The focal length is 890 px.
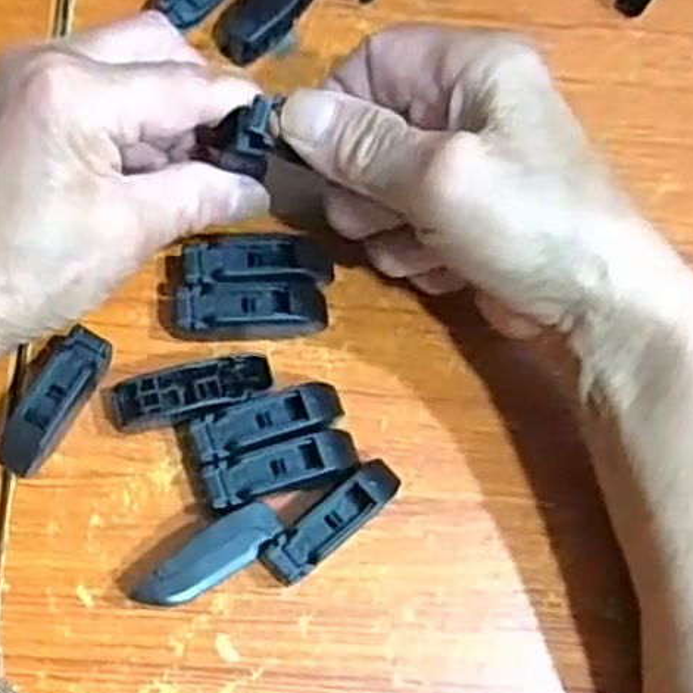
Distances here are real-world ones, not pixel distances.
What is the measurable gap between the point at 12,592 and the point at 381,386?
0.154 metres

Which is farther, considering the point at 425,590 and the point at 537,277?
the point at 425,590

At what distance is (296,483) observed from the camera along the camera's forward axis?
0.992 ft

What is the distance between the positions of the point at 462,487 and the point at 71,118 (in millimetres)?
182

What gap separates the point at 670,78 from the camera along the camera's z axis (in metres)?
0.417

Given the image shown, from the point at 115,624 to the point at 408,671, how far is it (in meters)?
0.103

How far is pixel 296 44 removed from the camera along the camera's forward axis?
38.9cm

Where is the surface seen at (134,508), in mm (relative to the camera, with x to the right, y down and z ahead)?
(-74, 56, 301)

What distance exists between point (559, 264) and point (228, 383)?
112 millimetres

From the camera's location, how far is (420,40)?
308 mm

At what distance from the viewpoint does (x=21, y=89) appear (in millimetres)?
266

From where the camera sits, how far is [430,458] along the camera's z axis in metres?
0.332

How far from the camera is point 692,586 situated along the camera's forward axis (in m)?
0.283

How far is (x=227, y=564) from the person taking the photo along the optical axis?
11.31 inches

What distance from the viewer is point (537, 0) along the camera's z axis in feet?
1.370

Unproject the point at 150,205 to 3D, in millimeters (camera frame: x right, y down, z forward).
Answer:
(-66, -45, 299)

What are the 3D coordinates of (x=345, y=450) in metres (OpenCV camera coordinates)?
(-0.001, 0.037, 0.314)

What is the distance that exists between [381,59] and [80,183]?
10.5 cm

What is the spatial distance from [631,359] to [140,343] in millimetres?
162

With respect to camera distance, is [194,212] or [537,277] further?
[194,212]
